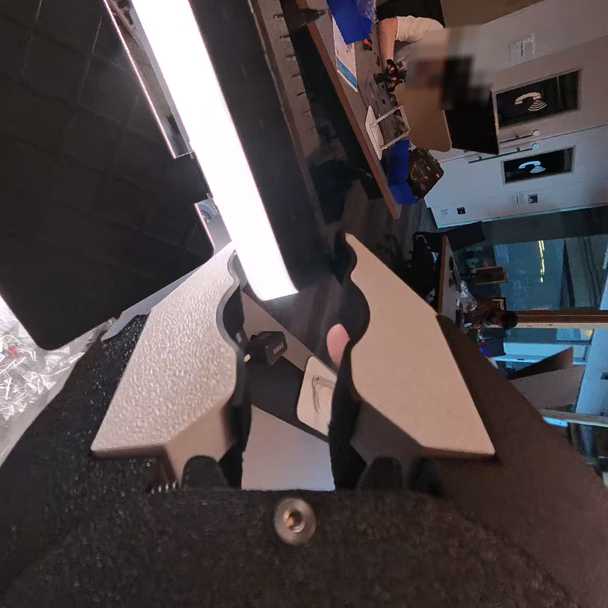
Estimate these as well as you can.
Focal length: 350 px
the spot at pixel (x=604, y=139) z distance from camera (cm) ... 426.0
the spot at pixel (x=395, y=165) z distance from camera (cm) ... 182.6
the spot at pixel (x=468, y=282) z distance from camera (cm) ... 384.5
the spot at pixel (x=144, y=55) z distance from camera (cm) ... 10.1
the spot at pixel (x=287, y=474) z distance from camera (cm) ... 88.0
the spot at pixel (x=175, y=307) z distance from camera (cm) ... 9.5
